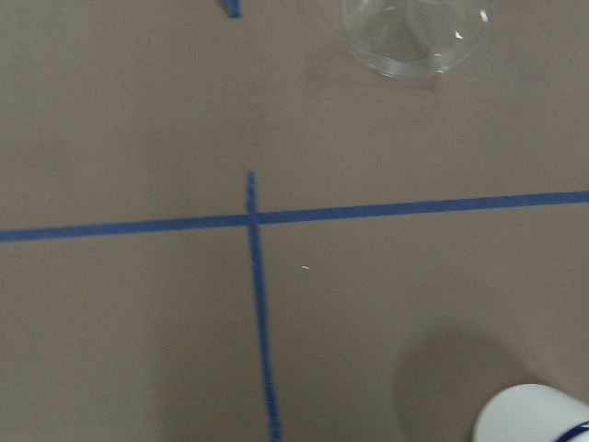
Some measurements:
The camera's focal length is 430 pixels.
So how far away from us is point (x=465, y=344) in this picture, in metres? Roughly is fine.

0.36 m from the camera.

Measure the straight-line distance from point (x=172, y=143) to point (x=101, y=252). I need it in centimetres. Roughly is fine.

Best guess: 11 cm.

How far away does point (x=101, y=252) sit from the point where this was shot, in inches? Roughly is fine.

It's about 14 in away.

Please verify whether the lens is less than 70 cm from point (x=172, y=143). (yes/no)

yes

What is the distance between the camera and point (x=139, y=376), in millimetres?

Maybe 359 mm.

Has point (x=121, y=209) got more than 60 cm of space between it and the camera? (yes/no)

no

